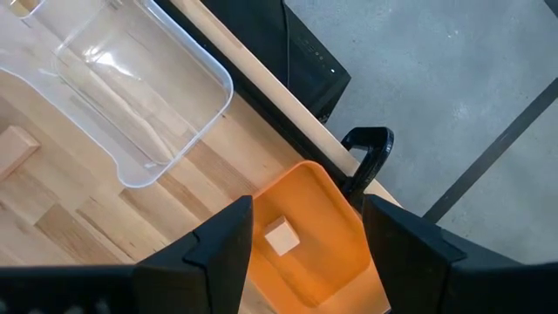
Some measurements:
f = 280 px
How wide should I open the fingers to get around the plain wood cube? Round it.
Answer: 3 centimetres
